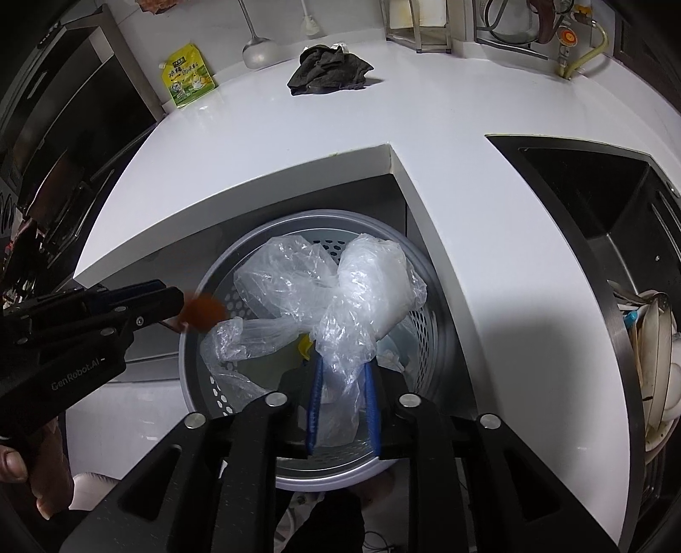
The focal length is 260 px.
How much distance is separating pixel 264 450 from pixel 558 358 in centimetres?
14.6

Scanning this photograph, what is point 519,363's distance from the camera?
10.8 centimetres

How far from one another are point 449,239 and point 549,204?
9.8 centimetres

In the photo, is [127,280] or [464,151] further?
[127,280]

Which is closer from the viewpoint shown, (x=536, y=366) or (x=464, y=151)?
(x=536, y=366)

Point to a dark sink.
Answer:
(596,199)

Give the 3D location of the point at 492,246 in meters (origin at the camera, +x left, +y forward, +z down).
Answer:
(-0.092, 0.139, -0.027)

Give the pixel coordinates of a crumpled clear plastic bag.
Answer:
(341, 294)

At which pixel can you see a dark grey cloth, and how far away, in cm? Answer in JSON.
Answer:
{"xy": [327, 70], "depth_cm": 25.3}

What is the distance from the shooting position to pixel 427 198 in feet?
0.538

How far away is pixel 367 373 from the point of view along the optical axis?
9.3 cm

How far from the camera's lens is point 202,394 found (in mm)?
223

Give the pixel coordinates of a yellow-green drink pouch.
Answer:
(187,76)

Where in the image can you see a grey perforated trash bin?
[430, 323]

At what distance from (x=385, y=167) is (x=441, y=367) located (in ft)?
0.591

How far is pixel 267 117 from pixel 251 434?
1.150 feet

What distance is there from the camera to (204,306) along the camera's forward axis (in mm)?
159

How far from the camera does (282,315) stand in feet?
0.394

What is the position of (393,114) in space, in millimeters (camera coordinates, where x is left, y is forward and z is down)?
(-54, 223, -182)

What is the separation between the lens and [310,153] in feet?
0.696

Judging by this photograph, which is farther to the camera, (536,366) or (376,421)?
(536,366)

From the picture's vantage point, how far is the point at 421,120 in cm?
21.2
